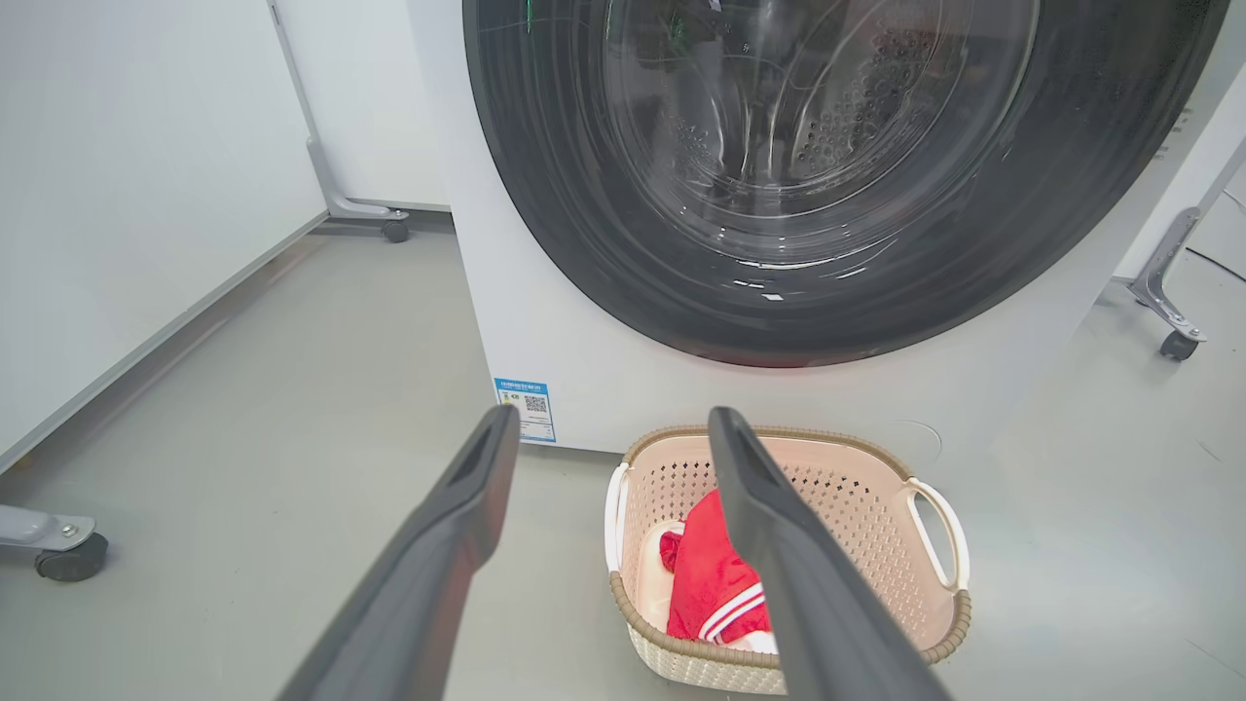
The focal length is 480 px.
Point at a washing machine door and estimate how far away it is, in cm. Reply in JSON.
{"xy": [779, 321], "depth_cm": 40.4}
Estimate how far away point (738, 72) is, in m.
0.365
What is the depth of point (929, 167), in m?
0.365
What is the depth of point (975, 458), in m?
0.515
